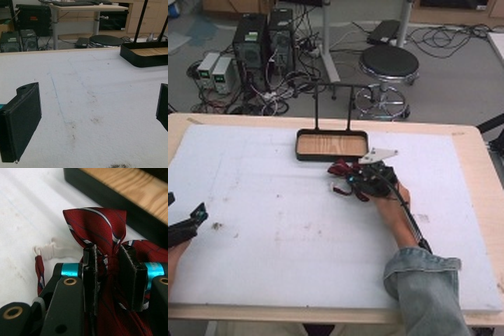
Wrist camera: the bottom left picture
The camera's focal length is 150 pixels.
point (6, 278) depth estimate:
0.13 m
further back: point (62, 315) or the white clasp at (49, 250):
the white clasp at (49, 250)
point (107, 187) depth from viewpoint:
0.16 m
